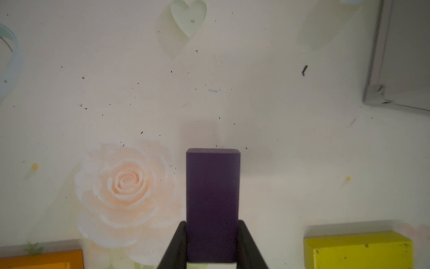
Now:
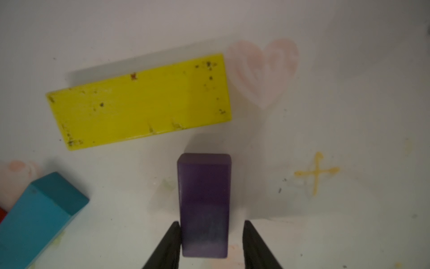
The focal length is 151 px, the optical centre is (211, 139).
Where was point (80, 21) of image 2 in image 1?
[318, 204]
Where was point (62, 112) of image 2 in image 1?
[314, 261]
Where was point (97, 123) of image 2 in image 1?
out of view
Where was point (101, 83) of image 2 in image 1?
[342, 248]
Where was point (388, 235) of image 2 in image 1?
out of view
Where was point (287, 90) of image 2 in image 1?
[422, 252]
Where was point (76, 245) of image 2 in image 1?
out of view
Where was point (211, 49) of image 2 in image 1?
[384, 226]
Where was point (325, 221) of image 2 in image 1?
out of view
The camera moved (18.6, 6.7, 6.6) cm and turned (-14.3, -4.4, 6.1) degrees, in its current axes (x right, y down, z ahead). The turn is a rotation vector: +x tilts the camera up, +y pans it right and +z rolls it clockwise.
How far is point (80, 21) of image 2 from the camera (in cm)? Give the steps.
In image 1: (318, 204)
Lens distortion: small, but non-square pixels can throw off triangulation
Depth by eye ≈ 7.8 cm
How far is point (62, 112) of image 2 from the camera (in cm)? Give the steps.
In image 1: (314, 261)
Lens distortion: small, but non-square pixels can throw off triangulation
Depth by eye ≈ 7.7 cm
